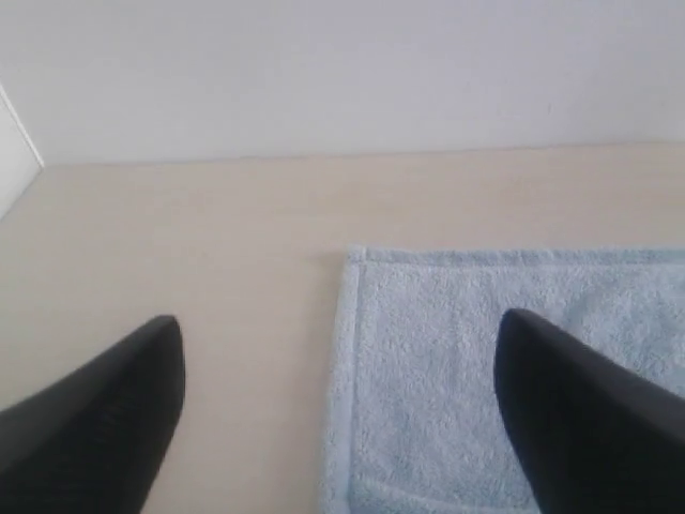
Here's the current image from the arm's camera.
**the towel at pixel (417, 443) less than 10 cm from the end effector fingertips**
no

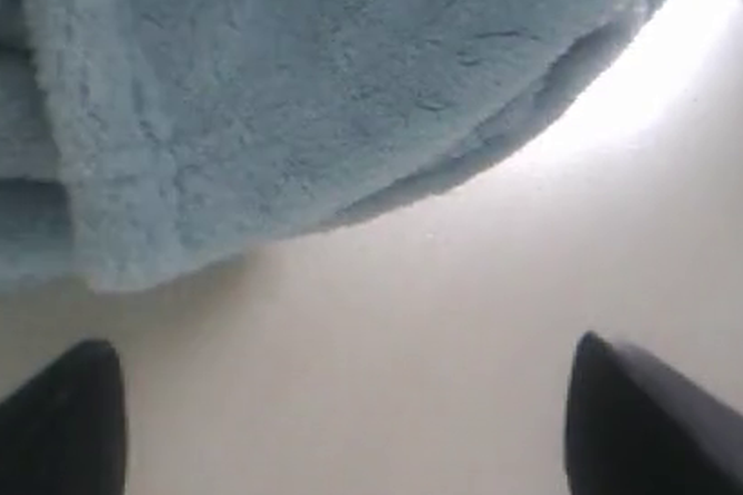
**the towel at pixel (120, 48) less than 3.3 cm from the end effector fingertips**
no

